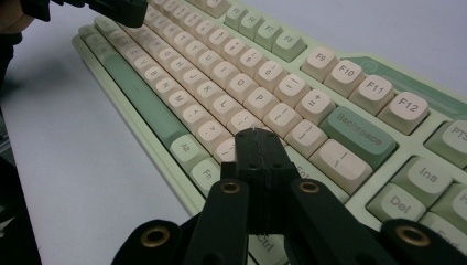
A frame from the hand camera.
The real-world distance between the keyboard located at 213,73 and the key located at 335,159 is approximately 10.2 cm.
Out of the key located at 335,159 and the keyboard located at 213,73, the one further from the camera is the keyboard.
A gripper closing on the key located at 335,159 needs an opening of about 1.7 cm.
